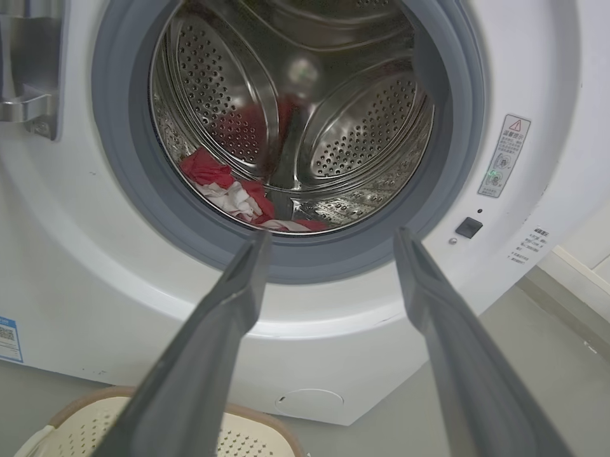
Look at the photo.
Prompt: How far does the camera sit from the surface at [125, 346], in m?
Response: 0.436 m or so.

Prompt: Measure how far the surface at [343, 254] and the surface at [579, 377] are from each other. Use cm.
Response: They're about 129.2 cm apart.

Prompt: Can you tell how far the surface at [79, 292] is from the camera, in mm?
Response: Around 377 mm.

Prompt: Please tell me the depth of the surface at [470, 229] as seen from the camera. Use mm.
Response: About 333 mm.

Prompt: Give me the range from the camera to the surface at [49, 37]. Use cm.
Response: The surface at [49, 37] sits about 24.1 cm away.

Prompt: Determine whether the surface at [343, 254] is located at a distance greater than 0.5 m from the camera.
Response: no

